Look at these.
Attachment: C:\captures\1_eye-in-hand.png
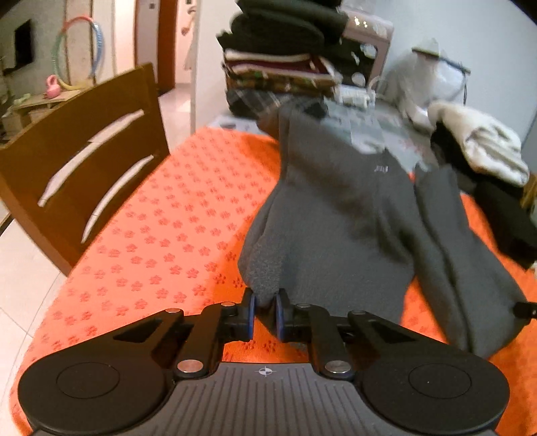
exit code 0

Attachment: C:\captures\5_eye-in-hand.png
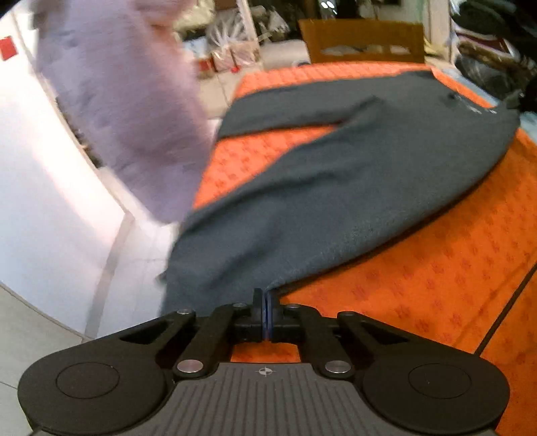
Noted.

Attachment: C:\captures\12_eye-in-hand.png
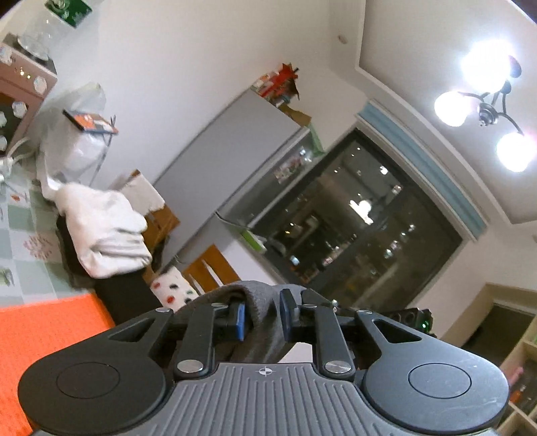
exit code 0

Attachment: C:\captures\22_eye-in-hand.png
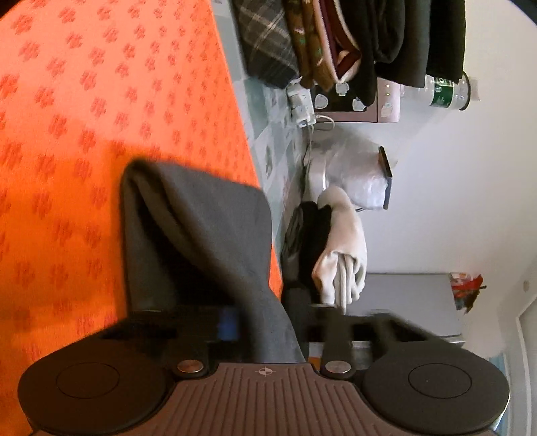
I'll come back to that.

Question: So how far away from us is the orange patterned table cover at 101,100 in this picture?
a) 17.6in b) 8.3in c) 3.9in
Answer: c) 3.9in

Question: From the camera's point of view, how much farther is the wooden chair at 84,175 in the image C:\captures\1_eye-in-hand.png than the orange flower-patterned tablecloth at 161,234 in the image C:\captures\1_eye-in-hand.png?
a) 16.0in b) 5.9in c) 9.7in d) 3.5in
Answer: d) 3.5in

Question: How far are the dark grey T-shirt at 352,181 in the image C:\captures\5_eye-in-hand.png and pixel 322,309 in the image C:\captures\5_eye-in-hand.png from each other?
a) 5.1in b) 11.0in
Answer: a) 5.1in

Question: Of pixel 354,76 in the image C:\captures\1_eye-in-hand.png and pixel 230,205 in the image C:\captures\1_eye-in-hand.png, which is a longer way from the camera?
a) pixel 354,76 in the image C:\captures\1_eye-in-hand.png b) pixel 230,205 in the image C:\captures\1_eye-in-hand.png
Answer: a) pixel 354,76 in the image C:\captures\1_eye-in-hand.png

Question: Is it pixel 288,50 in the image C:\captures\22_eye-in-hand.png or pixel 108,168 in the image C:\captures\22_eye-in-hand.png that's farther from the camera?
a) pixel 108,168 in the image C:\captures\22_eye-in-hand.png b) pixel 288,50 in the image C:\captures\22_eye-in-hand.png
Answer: b) pixel 288,50 in the image C:\captures\22_eye-in-hand.png

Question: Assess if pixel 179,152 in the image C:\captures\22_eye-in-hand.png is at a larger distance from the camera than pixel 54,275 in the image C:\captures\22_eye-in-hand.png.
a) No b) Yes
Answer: b) Yes

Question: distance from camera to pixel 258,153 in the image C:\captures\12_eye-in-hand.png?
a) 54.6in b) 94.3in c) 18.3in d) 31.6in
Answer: a) 54.6in

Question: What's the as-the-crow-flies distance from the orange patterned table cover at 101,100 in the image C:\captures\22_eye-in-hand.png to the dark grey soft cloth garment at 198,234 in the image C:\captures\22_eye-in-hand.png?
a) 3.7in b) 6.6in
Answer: a) 3.7in

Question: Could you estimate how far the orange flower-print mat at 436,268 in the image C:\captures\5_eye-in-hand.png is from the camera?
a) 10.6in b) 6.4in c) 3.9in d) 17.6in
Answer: b) 6.4in

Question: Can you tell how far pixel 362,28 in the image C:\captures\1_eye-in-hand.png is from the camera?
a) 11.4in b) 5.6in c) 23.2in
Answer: c) 23.2in

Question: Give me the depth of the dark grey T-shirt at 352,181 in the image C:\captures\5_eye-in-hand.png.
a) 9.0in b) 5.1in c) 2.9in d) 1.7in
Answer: a) 9.0in

